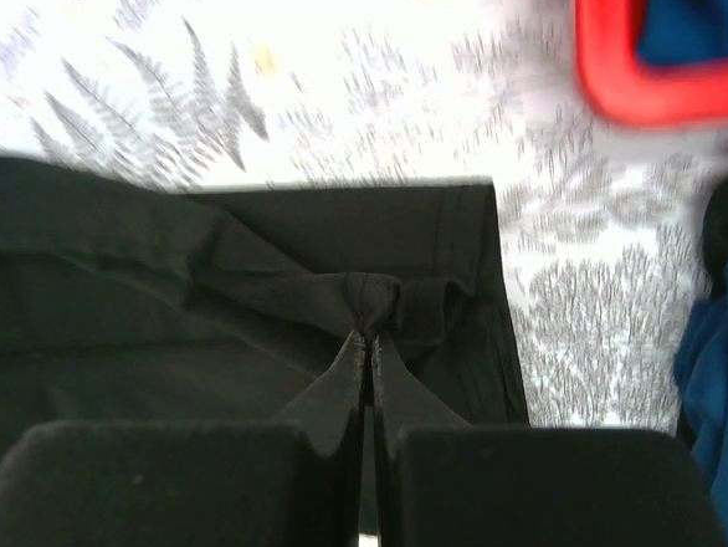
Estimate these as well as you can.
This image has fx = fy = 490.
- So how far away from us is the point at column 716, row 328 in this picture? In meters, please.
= 0.185
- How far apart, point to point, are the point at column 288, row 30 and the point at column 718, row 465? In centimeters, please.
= 25.1
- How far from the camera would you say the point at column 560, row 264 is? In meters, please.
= 0.214
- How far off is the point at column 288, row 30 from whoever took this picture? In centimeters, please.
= 22.5
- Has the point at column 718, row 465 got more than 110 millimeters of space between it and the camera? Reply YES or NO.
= YES
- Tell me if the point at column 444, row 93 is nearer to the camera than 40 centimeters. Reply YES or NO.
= YES
